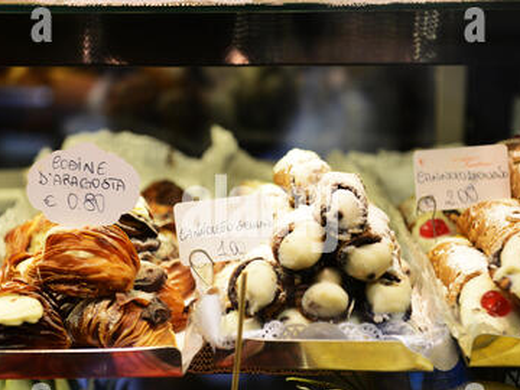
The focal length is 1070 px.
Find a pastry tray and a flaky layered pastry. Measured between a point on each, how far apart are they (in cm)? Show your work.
Pastry tray: at (71, 364), depth ≈ 74.2 cm
Flaky layered pastry: at (85, 262), depth ≈ 75.8 cm
Gap across the image ≈ 7.1 cm
Depth gap = 75.8 - 74.2 = 1.6 cm
Distance = √(gap across the image² + depth gap²) = √(7.1² + 1.6²) = 7.3 cm
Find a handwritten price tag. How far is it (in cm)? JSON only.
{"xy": [83, 187], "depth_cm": 78.3}
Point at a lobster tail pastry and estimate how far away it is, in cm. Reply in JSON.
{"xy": [16, 319], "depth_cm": 74.7}
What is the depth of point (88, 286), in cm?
76.0
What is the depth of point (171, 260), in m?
0.861
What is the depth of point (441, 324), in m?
0.763
